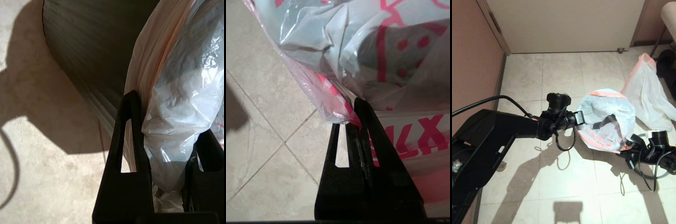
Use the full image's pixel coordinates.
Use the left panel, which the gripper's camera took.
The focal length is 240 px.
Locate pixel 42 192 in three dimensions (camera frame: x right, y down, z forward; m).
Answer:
(-0.109, 0.127, 0.395)

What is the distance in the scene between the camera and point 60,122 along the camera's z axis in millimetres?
391

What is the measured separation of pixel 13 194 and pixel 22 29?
239 mm

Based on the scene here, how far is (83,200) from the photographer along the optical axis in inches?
16.90

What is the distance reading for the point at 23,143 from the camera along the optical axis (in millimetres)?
372

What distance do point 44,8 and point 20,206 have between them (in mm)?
293

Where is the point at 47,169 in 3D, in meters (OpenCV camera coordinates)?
(-0.101, 0.090, 0.393)

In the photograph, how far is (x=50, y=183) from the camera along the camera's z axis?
398mm

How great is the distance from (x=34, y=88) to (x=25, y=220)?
205 millimetres

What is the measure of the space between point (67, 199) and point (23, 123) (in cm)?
14.9

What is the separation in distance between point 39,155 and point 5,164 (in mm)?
48

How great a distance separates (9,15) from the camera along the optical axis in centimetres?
33.6

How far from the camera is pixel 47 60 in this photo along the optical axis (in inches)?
14.47

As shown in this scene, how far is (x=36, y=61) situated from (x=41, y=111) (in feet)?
0.24

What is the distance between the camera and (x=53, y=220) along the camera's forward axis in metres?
0.41

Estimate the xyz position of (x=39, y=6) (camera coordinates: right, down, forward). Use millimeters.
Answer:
(-101, -149, 351)

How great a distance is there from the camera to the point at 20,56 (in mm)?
351

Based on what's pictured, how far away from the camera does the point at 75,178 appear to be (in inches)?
16.40
